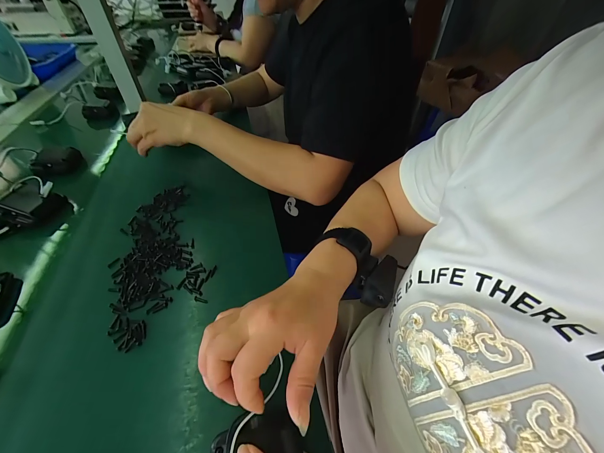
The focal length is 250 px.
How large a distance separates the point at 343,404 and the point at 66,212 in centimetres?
54.5

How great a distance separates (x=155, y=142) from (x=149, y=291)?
0.804 ft

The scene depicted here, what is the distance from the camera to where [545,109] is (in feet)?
0.562

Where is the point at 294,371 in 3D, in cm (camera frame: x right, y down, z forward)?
(-0.6, 11.1, 19.4)

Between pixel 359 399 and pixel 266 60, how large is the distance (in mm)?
838

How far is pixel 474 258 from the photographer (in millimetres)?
180

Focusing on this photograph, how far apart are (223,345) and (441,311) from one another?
167mm

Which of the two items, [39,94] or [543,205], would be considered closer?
[543,205]

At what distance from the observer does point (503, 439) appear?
0.479ft

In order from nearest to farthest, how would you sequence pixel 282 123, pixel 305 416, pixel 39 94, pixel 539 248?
pixel 539 248
pixel 305 416
pixel 39 94
pixel 282 123

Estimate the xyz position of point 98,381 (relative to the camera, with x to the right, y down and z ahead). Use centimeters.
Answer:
(-19.7, 15.0, 24.6)

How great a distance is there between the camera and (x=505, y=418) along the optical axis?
150 millimetres

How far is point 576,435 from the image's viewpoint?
5.03 inches

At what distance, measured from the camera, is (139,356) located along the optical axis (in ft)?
0.857

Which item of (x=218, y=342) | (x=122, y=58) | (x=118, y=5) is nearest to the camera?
(x=218, y=342)

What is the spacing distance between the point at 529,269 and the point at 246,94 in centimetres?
73.8

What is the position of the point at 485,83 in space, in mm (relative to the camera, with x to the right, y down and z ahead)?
(1066, -828, 1477)

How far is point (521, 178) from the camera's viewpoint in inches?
6.83

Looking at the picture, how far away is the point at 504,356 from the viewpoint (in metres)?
0.157

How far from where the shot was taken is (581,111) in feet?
0.513

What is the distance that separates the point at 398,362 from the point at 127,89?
0.809m

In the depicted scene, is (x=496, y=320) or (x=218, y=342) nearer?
(x=496, y=320)

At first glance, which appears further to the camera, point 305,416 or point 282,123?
point 282,123
